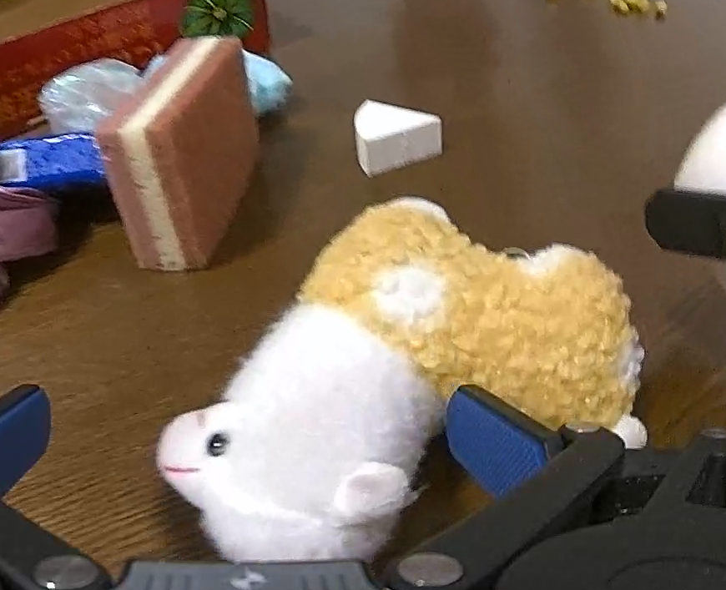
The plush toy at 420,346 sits 15.9 centimeters from the camera.
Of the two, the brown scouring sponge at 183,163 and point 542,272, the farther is the brown scouring sponge at 183,163.
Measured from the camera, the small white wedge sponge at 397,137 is 29.9 centimeters away.
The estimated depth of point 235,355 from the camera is 22.3 centimeters.
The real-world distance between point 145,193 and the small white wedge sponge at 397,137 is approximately 12.8 centimeters.
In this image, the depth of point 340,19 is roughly 49.2 centimeters.
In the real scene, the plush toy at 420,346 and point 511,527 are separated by 8.6 centimeters, point to point.
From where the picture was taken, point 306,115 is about 35.9 centimeters away.
